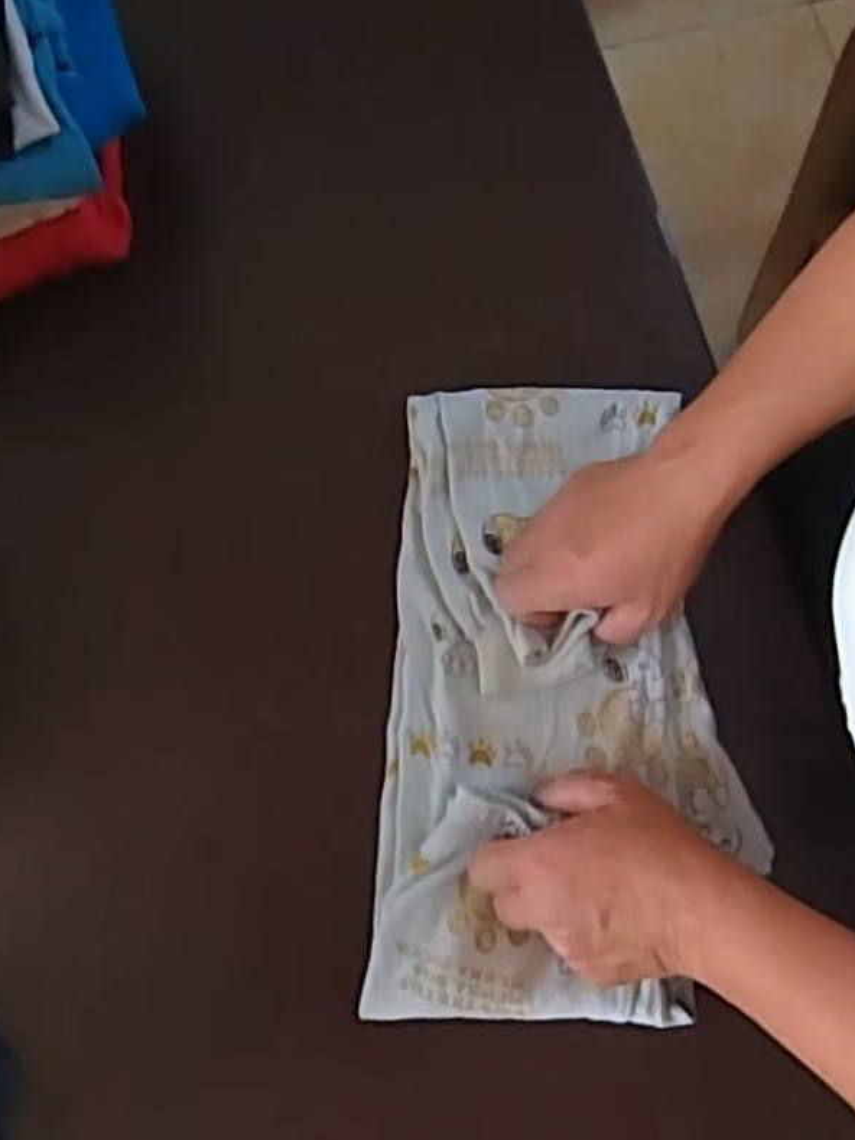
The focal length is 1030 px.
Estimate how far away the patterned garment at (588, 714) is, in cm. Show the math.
Edge pixels: (609, 390), (556, 1022)
Actual size ~ 38.8 cm
Size in the image = sqrt((609 - 556)**2 + (1022 - 390)**2) = 634 px
Distance from the camera = focal length * actual size / size in the image = 1030 * 38.8 / 634 = 63.0 cm
